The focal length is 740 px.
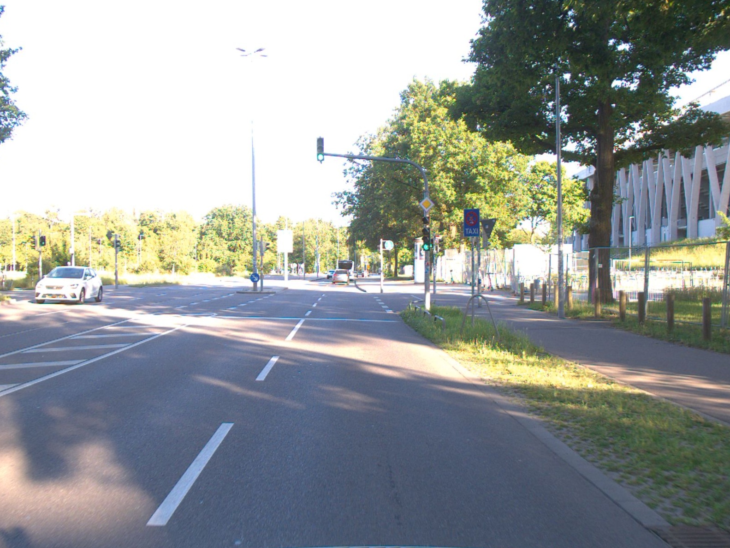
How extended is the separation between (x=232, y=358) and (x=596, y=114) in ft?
62.8

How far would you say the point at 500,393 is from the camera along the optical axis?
961cm

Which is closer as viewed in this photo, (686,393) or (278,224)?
(686,393)

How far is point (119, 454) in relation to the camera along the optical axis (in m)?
6.16

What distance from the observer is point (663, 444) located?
6.66 metres

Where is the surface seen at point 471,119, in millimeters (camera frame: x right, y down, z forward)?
(4182, -5758, 29274)

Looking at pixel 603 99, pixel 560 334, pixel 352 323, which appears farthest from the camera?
pixel 603 99

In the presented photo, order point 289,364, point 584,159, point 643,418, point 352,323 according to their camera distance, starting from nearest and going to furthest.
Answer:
point 643,418 < point 289,364 < point 352,323 < point 584,159

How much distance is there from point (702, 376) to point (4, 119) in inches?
1042

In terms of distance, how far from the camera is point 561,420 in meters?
7.88

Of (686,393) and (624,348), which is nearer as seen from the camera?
(686,393)

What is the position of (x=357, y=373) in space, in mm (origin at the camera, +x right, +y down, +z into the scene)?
(-113, 1433, 11318)

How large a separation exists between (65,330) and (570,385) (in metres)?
12.2

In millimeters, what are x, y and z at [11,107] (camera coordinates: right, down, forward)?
(-14119, -6312, 29403)

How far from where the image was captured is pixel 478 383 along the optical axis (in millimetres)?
10546

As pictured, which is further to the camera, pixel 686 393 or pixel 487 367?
pixel 487 367

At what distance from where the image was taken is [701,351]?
13621 millimetres

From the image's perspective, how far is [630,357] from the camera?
1303 cm

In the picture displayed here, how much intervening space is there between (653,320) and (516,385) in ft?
32.3

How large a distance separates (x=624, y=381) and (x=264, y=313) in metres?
17.0

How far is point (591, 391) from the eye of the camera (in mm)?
9439

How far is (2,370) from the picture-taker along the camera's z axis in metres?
10.8

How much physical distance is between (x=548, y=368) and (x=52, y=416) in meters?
7.36
